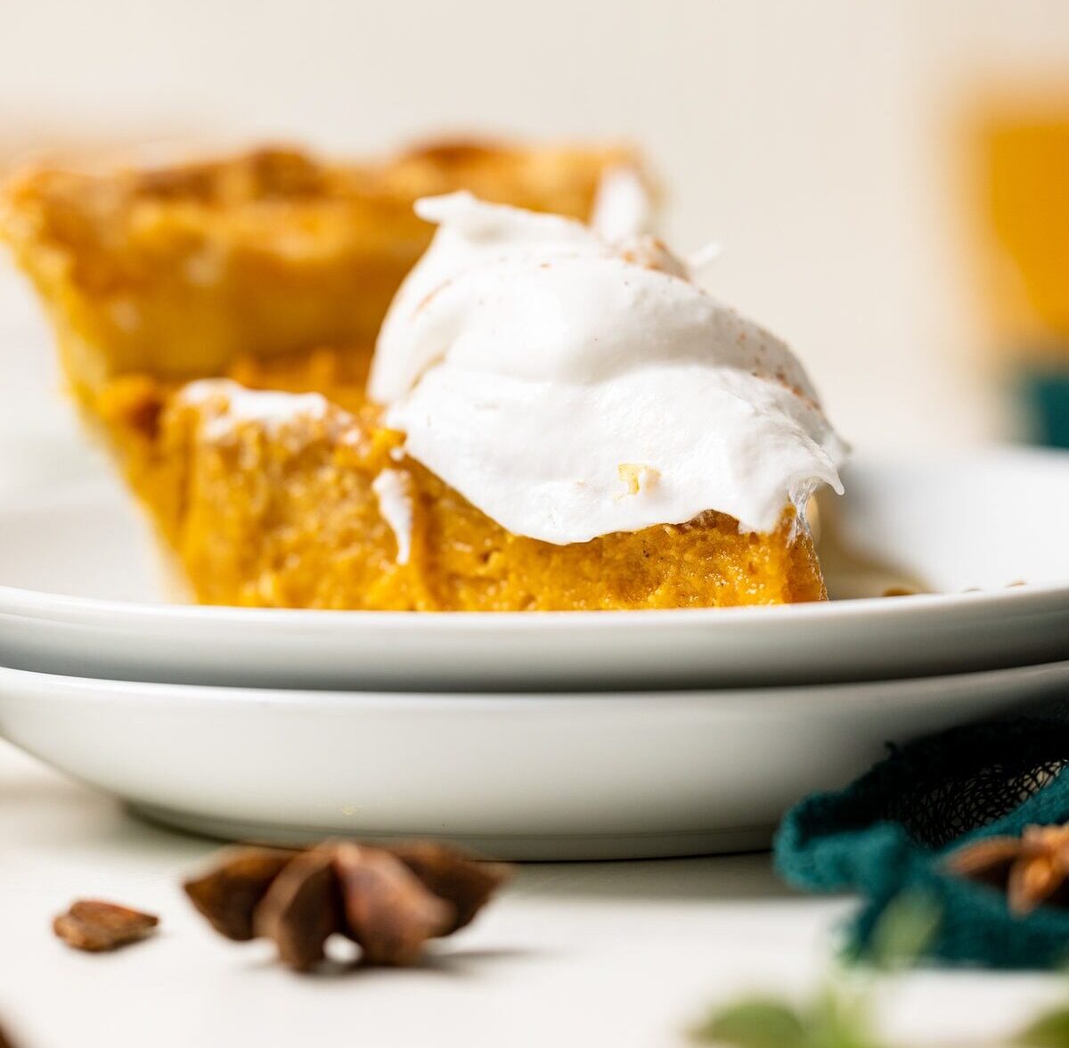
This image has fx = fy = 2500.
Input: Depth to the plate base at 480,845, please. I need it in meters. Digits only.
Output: 0.269
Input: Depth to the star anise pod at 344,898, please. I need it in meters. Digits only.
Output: 0.239
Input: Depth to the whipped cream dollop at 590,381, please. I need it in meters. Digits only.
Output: 0.300
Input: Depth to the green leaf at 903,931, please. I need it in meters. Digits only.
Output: 0.227
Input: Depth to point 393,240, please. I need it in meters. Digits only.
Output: 0.434
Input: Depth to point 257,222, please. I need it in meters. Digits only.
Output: 0.426
